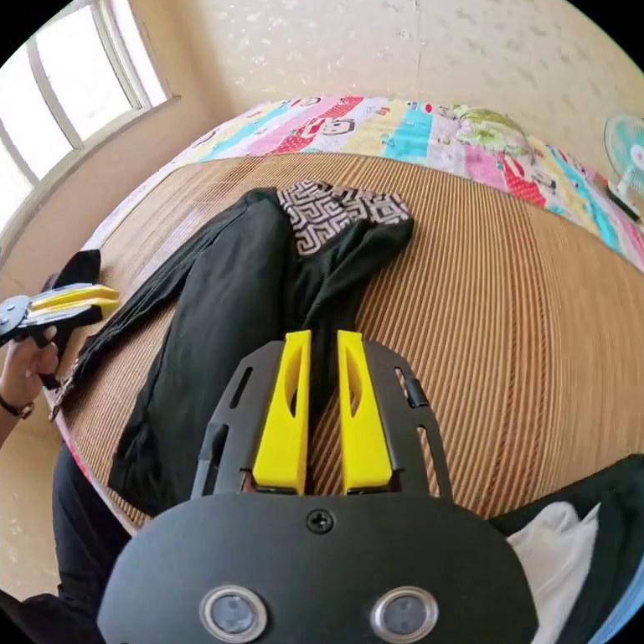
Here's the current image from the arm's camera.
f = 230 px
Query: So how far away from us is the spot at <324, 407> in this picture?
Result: 0.250 m
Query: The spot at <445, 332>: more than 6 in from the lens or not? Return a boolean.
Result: true
